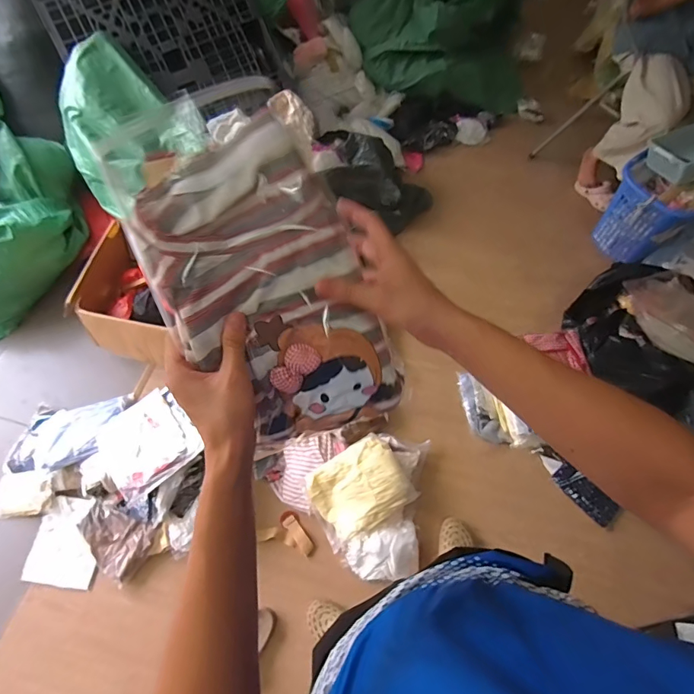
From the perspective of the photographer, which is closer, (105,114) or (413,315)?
(413,315)

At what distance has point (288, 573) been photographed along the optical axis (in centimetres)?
133.8

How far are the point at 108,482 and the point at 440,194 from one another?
1.739 metres

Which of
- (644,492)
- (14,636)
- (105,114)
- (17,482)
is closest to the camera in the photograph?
(644,492)

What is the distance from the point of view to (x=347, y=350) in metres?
0.419

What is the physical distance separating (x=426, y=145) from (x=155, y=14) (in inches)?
48.81

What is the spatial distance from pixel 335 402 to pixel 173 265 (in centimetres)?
19.8

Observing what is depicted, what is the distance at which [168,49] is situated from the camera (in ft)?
5.610

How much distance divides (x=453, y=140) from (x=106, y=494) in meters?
2.113

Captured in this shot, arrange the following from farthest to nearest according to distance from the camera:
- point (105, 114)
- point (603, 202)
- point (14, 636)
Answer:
point (603, 202), point (105, 114), point (14, 636)

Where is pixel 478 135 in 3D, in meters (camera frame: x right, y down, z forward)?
(0.660, -1.066, 2.161)

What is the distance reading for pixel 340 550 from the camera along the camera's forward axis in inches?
53.92

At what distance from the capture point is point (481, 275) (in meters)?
1.828

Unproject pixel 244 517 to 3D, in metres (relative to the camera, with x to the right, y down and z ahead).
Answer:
(-0.089, 0.149, 0.375)

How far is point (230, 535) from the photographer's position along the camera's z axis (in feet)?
1.187

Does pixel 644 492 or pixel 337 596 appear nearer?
pixel 644 492

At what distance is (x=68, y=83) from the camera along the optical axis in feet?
5.171

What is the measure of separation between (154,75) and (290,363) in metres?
1.842

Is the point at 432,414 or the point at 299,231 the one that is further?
the point at 432,414

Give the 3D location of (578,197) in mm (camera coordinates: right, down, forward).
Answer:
(1089, -703, 2021)

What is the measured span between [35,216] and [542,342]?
6.138 ft

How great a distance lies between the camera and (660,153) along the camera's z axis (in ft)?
5.100

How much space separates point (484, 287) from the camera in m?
1.787
